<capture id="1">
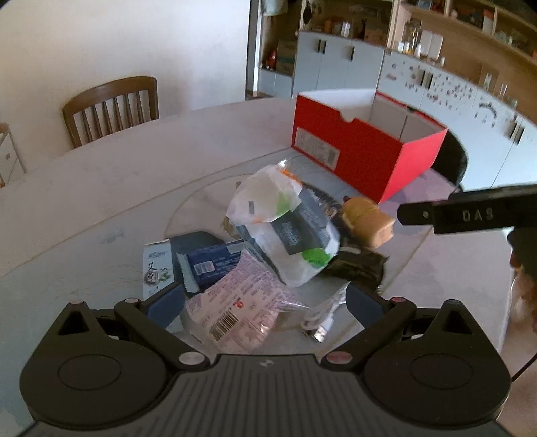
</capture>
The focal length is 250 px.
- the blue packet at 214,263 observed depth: 10 inches
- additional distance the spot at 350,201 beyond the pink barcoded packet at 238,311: 5 inches
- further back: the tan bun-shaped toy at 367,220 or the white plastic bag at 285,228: the tan bun-shaped toy
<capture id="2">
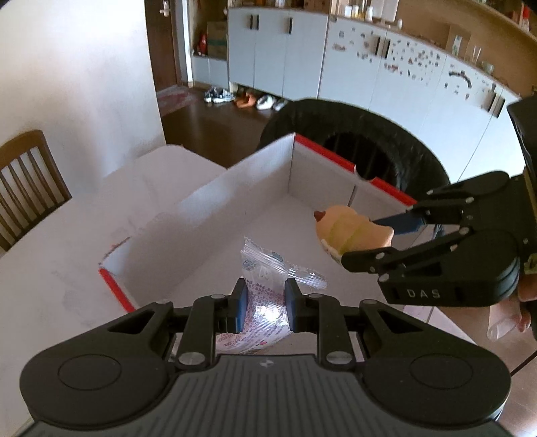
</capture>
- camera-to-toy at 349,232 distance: 8 inches
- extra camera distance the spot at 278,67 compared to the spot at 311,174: 59 inches
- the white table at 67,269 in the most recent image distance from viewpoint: 12 inches
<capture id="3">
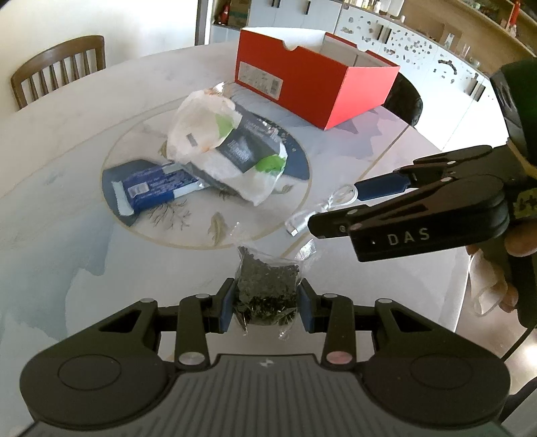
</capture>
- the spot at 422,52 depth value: 50 inches
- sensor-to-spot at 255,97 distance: 15 inches
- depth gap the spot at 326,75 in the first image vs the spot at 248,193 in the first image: 74 inches
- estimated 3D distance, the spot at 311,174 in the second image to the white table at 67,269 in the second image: 16 inches
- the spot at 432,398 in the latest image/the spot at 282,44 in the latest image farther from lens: the spot at 282,44 in the latest image
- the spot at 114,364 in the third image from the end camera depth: 2 inches
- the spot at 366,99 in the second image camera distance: 61 inches
